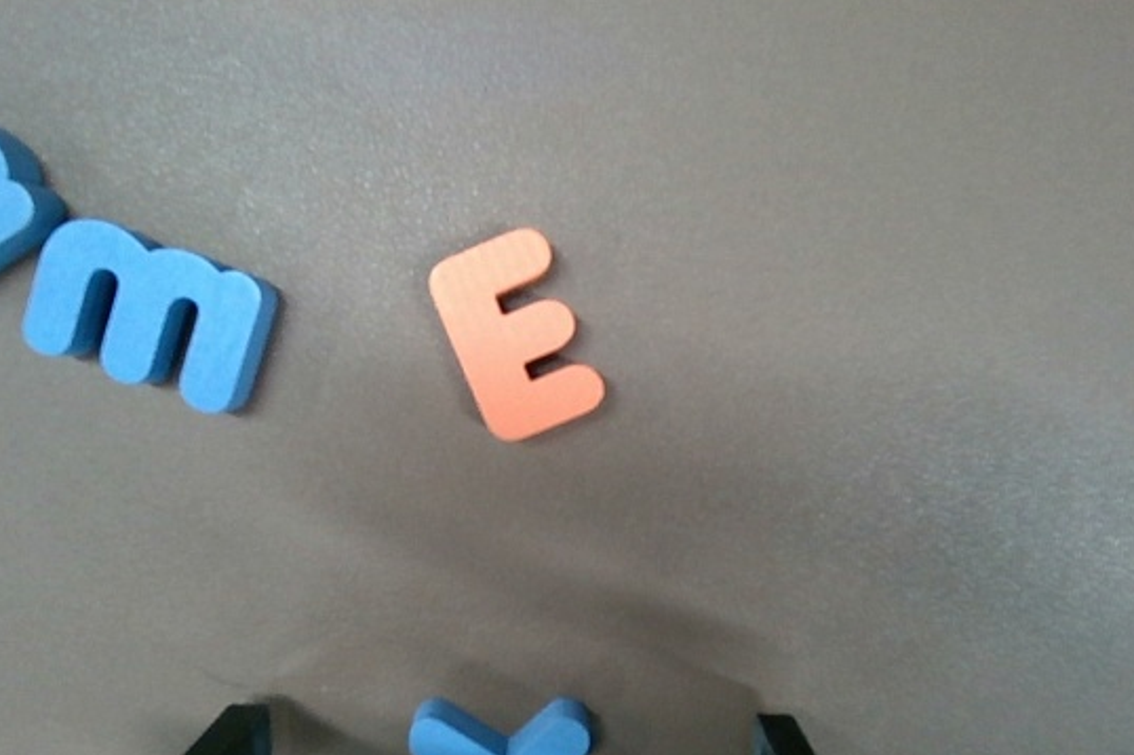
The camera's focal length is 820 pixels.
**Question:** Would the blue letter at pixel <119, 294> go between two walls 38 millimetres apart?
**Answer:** yes

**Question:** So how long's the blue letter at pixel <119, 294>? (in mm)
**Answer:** Probably 38 millimetres.

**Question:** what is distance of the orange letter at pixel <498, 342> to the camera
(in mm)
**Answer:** Around 133 millimetres.

